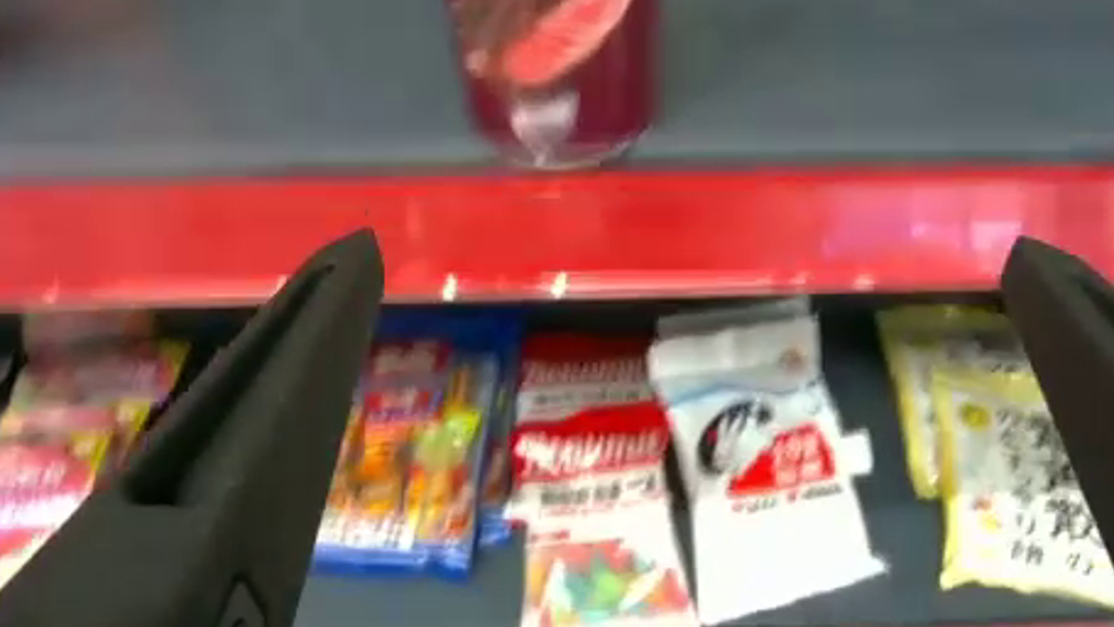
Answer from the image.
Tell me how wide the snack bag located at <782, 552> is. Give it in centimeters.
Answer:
For the snack bag located at <782, 552>, the width is 12.5 cm.
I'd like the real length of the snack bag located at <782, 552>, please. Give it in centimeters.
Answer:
A ruler laid along the snack bag located at <782, 552> would read about 21.4 cm.
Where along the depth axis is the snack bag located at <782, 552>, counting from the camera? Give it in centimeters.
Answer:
In camera coordinates, the snack bag located at <782, 552> has a depth of 58.6 cm.
